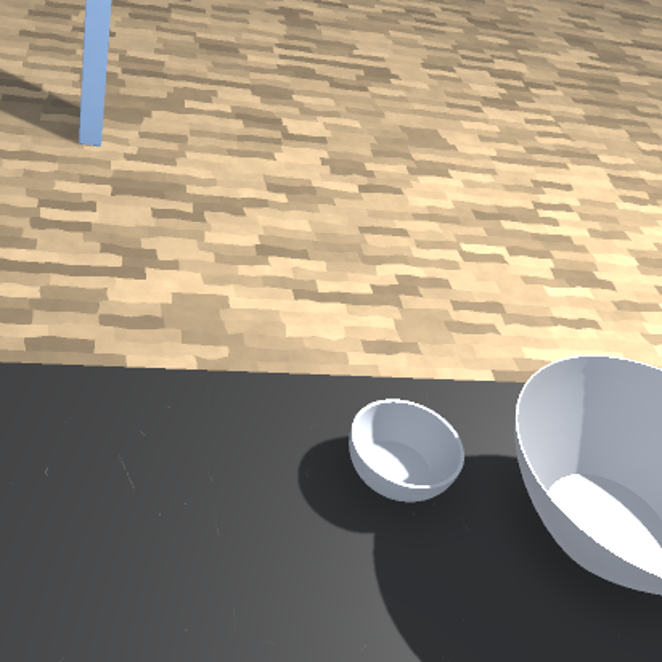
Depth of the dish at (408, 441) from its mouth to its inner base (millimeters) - 37 mm
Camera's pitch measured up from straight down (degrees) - 51°
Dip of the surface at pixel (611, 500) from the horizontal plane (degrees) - 0°
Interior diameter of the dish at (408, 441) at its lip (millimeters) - 95 mm
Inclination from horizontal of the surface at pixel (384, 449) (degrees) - 2°
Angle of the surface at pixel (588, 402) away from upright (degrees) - 34°
